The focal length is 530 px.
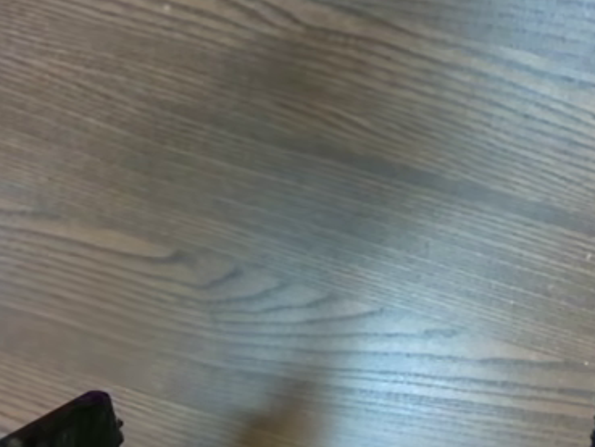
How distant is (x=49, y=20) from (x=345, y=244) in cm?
20.6

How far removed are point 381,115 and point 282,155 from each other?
0.199 ft

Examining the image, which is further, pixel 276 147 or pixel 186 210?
pixel 186 210

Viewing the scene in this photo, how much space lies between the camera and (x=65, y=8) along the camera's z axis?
30.3 centimetres

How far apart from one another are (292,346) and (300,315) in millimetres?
24

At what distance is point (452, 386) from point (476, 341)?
0.04 meters

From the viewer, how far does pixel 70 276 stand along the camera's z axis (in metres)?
0.36

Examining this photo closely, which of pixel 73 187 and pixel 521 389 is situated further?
pixel 73 187

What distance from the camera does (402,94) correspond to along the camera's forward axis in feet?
0.91

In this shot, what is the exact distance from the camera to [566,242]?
0.28 m

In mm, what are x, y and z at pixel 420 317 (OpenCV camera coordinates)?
(77, 58, 319)

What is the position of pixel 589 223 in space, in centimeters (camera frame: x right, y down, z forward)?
(16.4, 0.0, 27.6)

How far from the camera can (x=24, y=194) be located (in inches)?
13.81

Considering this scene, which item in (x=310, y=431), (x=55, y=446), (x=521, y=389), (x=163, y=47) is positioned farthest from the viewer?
(x=310, y=431)

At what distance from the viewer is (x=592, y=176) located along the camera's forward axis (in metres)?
0.27

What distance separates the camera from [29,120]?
0.33 meters

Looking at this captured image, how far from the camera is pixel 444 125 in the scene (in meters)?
0.28

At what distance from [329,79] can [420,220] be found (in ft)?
0.31

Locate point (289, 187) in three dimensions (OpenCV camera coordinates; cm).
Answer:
(-0.4, -2.0, 30.9)

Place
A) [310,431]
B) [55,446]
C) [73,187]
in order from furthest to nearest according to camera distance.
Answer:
[310,431] > [73,187] > [55,446]

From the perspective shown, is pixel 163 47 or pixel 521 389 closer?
pixel 163 47

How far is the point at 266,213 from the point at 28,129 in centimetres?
15.1

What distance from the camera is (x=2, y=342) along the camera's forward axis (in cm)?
40.0
